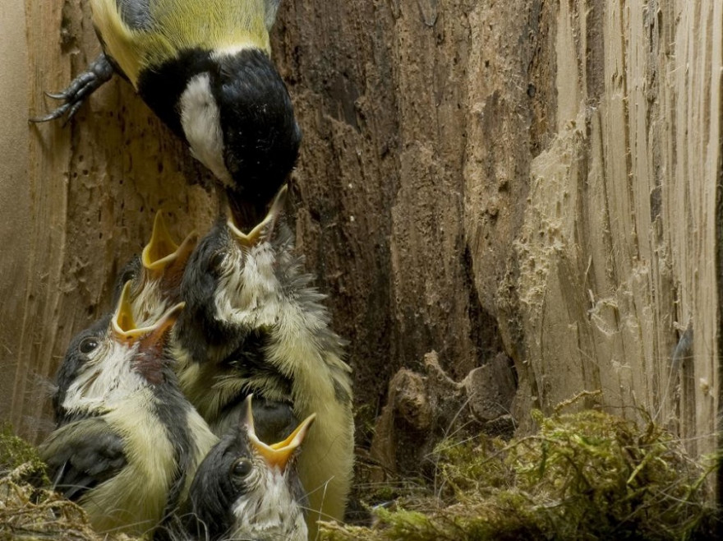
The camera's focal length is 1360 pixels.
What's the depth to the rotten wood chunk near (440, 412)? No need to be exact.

0.23m

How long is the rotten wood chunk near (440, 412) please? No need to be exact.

0.03m

